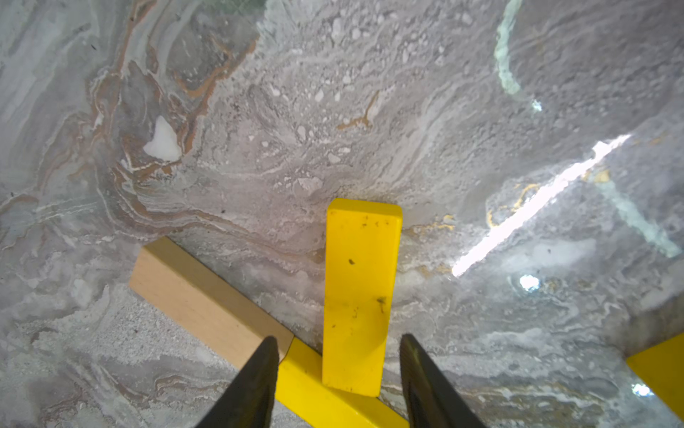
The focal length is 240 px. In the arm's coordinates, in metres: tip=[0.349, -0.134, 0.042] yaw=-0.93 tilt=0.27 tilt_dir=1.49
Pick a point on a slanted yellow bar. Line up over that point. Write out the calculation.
Slanted yellow bar: at (360, 289)
Spot straight below the gripper: (345, 320)
Error right in the picture ≈ 0.007 m
Error up in the picture ≈ 0.016 m
Picture right, in the arm's axes = (cos(yaw), sin(yaw)) = (cos(-0.93), sin(-0.93)) = (0.598, -0.802)
Picture up, in the arm's axes = (-sin(yaw), cos(yaw)) = (0.802, 0.598)
Move = error right × picture right + error up × picture up = 0.007 × (0.598, -0.802) + 0.016 × (0.802, 0.598) = (0.017, 0.004) m
Goal = tip + move = (0.349, -0.134) + (0.017, 0.004) = (0.366, -0.130) m
Length of the move = √(0.017² + 0.004²) = 0.017 m
Lined up to begin with (within 0.02 m)? 0.017 < 0.02, so yes
